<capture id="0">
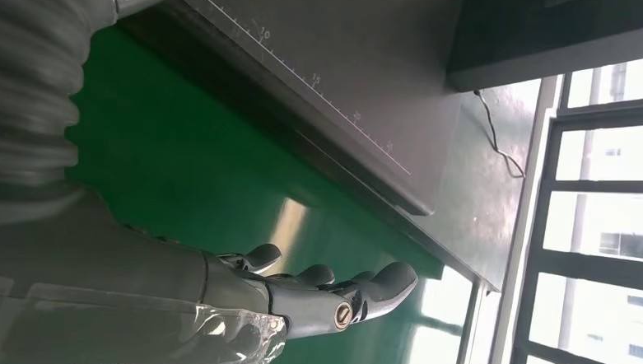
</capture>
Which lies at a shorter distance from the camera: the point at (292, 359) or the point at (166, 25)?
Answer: The point at (166, 25)
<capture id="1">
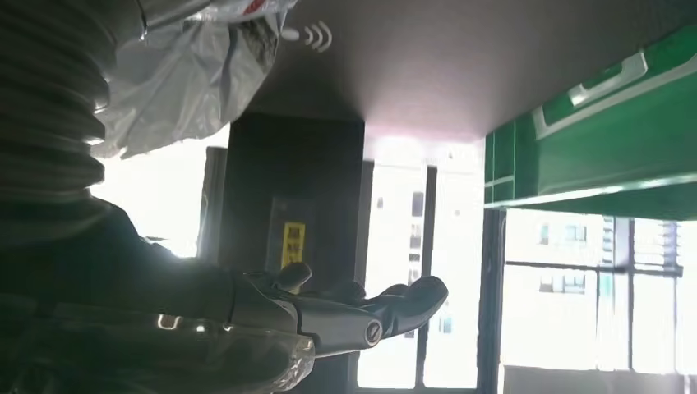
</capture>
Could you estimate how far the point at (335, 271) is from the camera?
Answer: About 41 centimetres
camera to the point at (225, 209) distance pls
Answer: About 41 centimetres
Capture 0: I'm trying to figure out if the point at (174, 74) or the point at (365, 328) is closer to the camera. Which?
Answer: The point at (174, 74)
